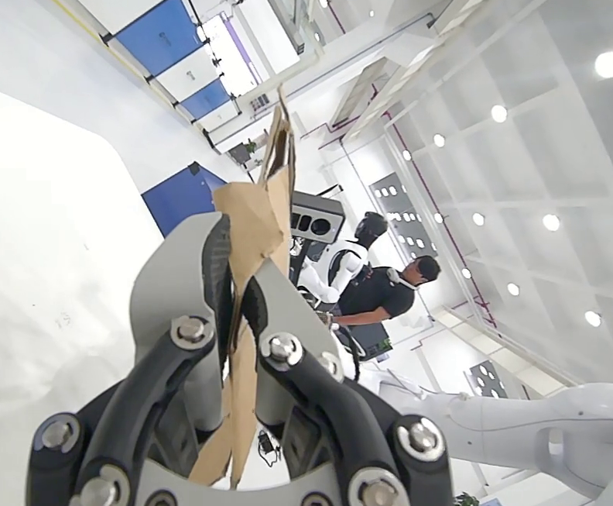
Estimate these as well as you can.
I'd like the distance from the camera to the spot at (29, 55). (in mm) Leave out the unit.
1948
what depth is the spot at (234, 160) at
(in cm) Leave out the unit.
757
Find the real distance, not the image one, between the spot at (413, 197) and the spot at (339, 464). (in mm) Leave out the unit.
8131
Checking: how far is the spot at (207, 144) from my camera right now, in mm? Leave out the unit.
6474
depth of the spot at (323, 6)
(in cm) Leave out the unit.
712
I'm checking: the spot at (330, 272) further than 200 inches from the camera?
No.
